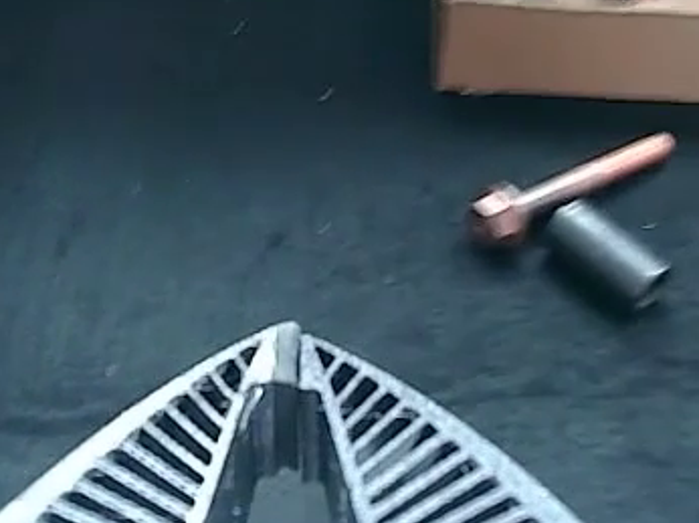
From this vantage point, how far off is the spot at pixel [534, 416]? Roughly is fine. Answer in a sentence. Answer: By my estimate, the spot at pixel [534, 416] is 0.25 metres from the camera.
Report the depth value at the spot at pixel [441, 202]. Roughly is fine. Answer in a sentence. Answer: The estimated depth of the spot at pixel [441, 202] from the camera is 0.30 metres.
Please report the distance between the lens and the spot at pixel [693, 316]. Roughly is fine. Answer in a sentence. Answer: The spot at pixel [693, 316] is at a depth of 0.27 metres.
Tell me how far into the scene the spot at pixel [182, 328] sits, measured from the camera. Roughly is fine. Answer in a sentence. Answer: The camera is separated from the spot at pixel [182, 328] by 0.27 metres.
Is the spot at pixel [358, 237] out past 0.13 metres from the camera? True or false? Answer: True
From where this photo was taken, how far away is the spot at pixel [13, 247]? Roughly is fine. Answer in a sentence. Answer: From where the picture was taken, the spot at pixel [13, 247] is about 0.28 metres away.
